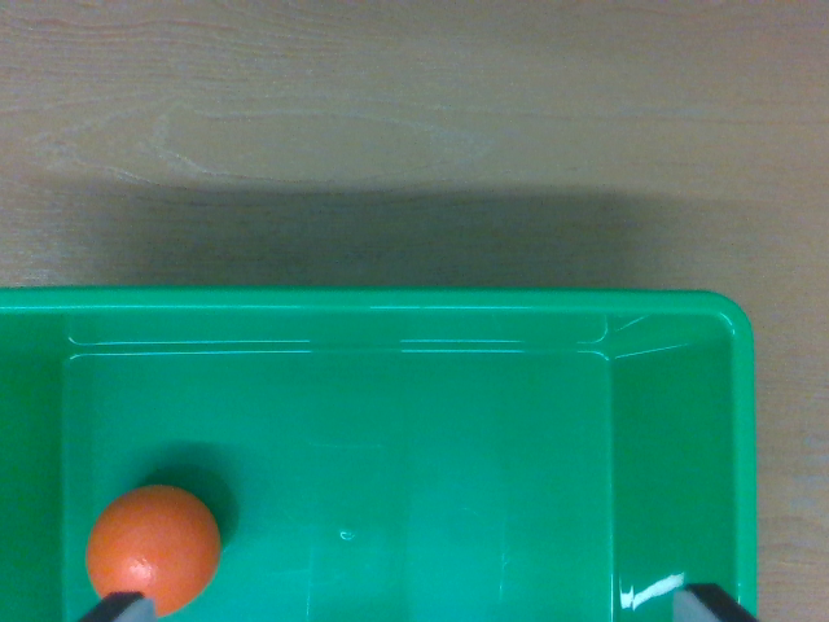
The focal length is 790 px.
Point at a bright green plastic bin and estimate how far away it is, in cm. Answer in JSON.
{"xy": [389, 305], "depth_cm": 38.6}
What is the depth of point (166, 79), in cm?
50.0
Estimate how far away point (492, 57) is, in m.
0.52
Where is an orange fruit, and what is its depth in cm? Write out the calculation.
Position in the image: (154, 547)
Edges: (94, 527), (217, 568)
Size in the image = √((217 − 94)² + (568 − 527)²) = 130 px
Real size ≈ 7.1 cm
Distance from the camera = focal length × real size / size in the image = 790 × 7.1 / 130 = 43.1 cm
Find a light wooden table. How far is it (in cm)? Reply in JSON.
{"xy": [389, 117], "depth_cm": 51.3}
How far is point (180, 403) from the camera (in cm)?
49.8
